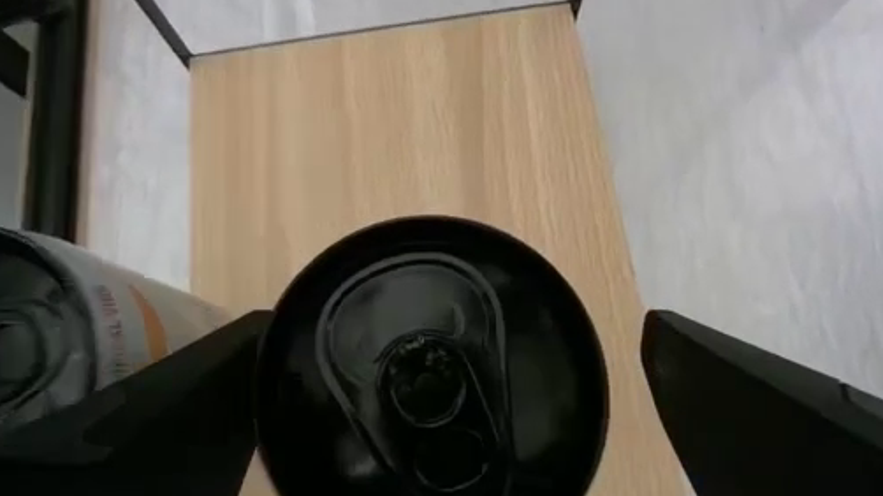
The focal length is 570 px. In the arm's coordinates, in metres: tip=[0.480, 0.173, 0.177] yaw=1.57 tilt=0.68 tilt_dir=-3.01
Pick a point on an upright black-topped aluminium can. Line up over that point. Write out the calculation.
Upright black-topped aluminium can: pixel (430, 373)
Spot straight below the gripper: (455, 334)
Error right in the image ≈ -0.003 m
Error up in the image ≈ -0.010 m
Image right, in the arm's axes = (cos(yaw), sin(yaw)) = (cos(1.57), sin(1.57)) = (0.001, 1.000)
Image up, in the arm's axes = (-sin(yaw), cos(yaw)) = (-1.000, 0.001)
Move = error right × image right + error up × image up = -0.003 × (0.001, 1.000) + (-0.010) × (-1.000, 0.001) = (0.010, -0.003) m
New position = tip + move = (0.480, 0.173) + (0.010, -0.003) = (0.490, 0.170) m
Length of the move = √(0.010² + (-0.003)²) = 0.010 m
Lined up before moving (within 0.02 m)? 0.010 < 0.02, so yes
